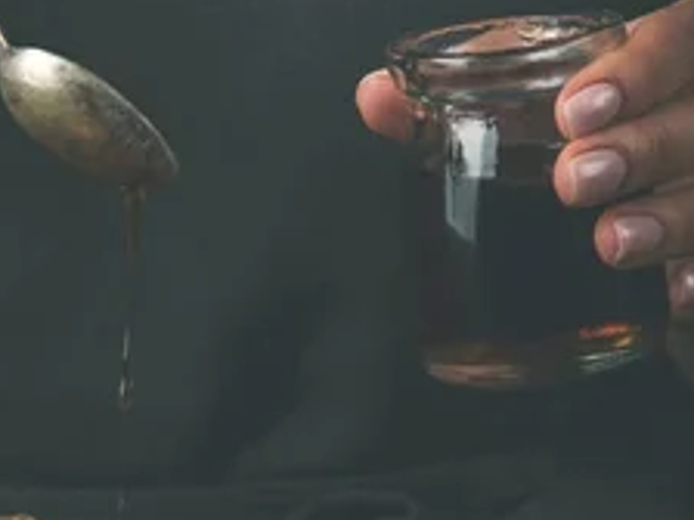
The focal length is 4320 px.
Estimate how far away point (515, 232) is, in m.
1.091
